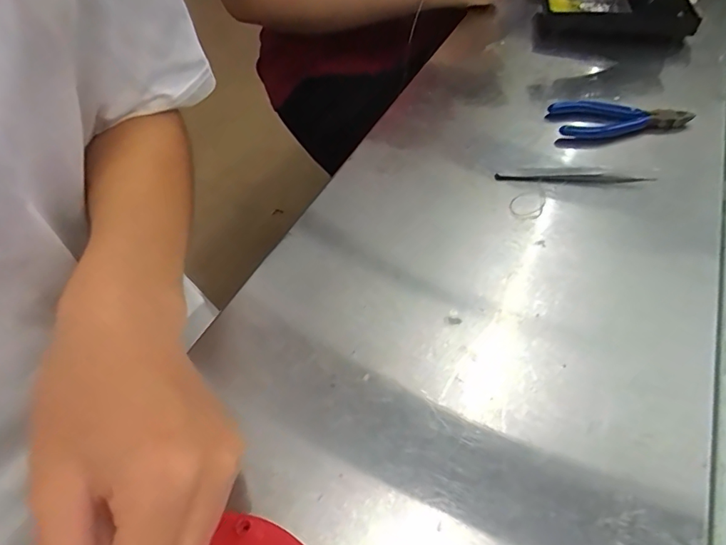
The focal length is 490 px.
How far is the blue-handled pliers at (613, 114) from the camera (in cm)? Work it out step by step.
Opposite edges: (545, 116), (695, 116)
True size across the line of sight ~ 14.1 cm
Size in the image = 695 - 545 = 150 px
Distance from the camera = focal length * true size / size in the image = 490 * 14.1 / 150 = 46.1 cm
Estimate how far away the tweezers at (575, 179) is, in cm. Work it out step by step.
Opposite edges: (494, 178), (652, 178)
True size across the line of sight ~ 13.4 cm
Size in the image = 652 - 494 = 158 px
Distance from the camera = focal length * true size / size in the image = 490 * 13.4 / 158 = 41.6 cm
